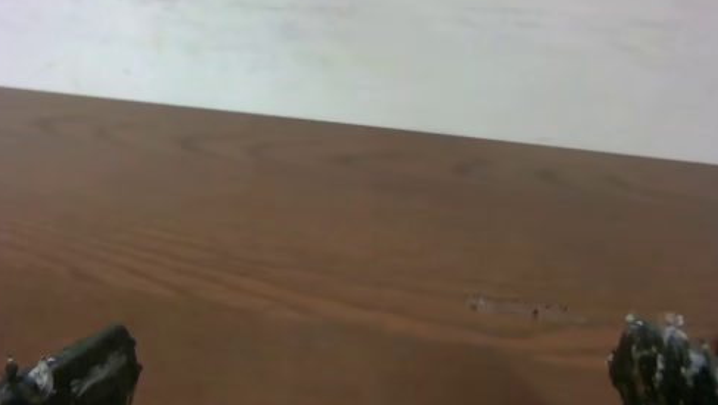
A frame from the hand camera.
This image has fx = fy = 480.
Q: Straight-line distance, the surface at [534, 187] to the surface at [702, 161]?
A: Approx. 24.1 centimetres.
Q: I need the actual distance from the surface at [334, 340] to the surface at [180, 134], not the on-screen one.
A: Approx. 38.2 centimetres.
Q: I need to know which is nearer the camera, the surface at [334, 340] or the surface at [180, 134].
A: The surface at [334, 340].
